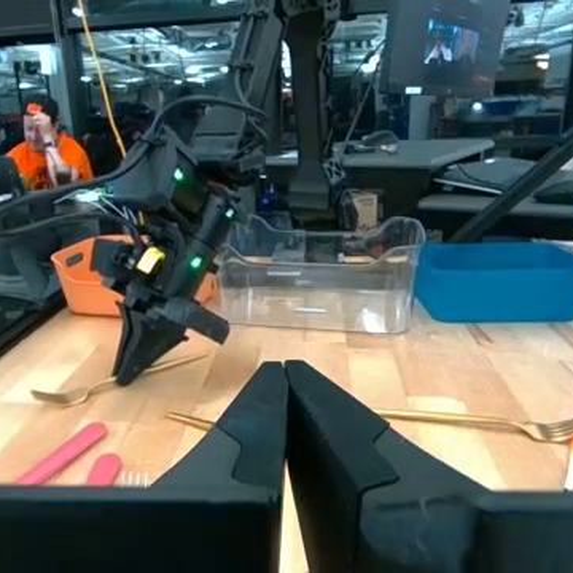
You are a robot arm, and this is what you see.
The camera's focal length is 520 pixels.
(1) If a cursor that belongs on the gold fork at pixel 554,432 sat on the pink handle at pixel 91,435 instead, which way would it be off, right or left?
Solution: left
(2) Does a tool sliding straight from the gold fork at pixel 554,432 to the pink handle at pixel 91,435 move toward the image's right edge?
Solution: no
